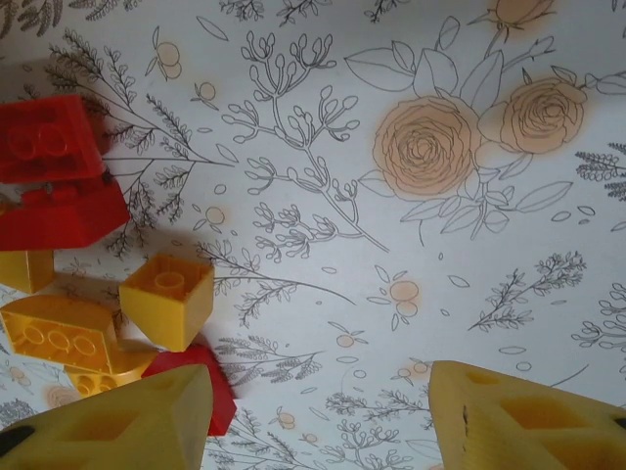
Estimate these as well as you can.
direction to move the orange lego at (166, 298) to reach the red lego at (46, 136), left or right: left
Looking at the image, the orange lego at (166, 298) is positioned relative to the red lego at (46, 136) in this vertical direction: down.
